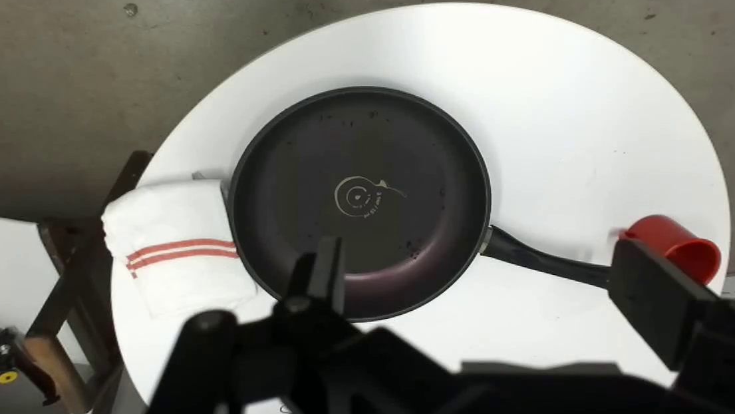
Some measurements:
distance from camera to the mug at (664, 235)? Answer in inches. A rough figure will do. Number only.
25

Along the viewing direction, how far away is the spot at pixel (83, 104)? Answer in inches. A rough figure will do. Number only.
52

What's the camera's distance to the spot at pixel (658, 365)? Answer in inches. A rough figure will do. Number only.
32

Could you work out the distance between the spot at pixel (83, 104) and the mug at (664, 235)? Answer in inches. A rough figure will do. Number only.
54

